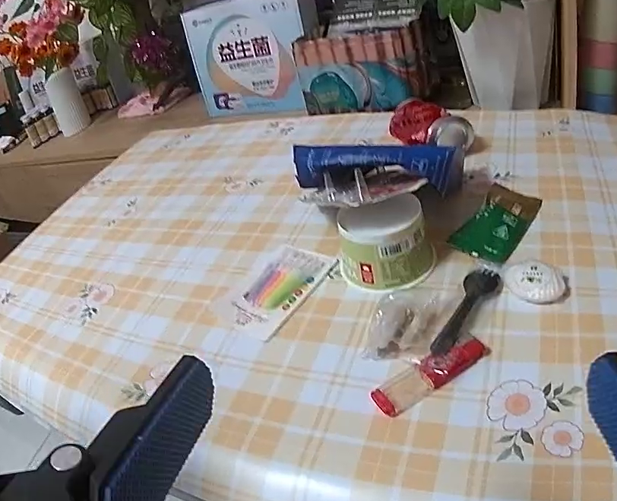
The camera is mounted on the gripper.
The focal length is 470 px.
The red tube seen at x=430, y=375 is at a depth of 298 mm.
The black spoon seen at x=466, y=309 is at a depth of 334 mm.
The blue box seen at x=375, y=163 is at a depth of 391 mm.
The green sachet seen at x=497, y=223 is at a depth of 398 mm.
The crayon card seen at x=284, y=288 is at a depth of 419 mm.
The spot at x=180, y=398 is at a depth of 101 mm.
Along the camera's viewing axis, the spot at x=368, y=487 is 257 mm out.
